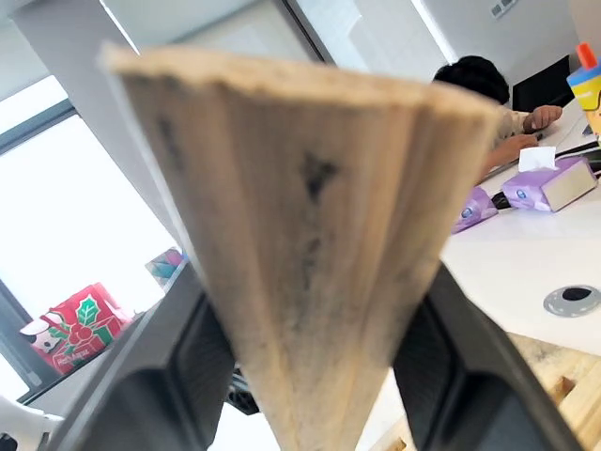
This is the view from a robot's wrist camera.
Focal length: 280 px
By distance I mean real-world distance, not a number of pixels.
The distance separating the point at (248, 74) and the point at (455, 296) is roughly 6 cm.
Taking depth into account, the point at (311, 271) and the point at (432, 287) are 3 cm apart.
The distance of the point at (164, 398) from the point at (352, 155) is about 6 cm.
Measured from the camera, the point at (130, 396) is 5 cm away.
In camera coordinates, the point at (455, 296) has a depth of 6 cm.
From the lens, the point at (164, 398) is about 6 cm away.
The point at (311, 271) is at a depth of 6 cm.
